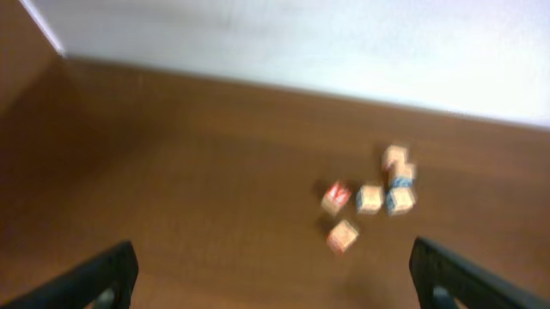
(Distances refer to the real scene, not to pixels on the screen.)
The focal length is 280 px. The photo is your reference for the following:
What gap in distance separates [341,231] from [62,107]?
0.578m

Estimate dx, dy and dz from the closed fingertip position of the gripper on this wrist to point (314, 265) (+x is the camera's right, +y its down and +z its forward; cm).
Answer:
(5.8, 13.2, 32.3)

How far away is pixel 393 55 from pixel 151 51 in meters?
0.508

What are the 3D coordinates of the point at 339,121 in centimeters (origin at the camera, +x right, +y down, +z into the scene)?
(13.0, -6.9, 56.6)

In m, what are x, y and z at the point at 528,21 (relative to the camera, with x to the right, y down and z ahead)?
(0.403, -0.213, 0.441)

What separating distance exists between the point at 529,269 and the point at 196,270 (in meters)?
0.514

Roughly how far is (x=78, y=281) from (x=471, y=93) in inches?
27.64

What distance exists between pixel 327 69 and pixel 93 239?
52.1 centimetres

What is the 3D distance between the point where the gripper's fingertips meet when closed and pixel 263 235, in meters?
0.356

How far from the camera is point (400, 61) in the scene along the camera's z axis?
0.539 metres

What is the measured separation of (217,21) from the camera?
0.526 metres

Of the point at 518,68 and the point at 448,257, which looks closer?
the point at 448,257

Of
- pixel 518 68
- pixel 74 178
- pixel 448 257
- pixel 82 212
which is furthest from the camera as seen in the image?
pixel 518 68

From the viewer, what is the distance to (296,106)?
0.581 meters

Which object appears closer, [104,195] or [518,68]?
[104,195]

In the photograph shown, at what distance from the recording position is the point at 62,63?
61.1cm

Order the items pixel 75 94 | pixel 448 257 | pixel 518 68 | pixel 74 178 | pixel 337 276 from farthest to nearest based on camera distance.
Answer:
pixel 75 94, pixel 518 68, pixel 74 178, pixel 337 276, pixel 448 257

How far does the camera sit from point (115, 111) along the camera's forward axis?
55.0cm

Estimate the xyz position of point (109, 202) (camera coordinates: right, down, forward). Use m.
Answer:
(-0.272, 0.078, 0.452)

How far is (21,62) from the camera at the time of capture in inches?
22.49

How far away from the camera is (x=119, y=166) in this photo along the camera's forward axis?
1.603 ft

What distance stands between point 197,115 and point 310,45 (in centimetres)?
26.2

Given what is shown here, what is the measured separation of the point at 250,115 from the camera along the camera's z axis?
563 mm

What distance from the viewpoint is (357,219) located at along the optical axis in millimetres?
460

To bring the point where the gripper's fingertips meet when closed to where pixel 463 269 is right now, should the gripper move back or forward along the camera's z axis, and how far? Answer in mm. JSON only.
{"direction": "back", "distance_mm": 23}

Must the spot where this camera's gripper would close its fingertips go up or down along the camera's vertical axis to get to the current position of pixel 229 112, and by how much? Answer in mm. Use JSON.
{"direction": "up", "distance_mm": 121}

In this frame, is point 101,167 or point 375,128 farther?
point 375,128
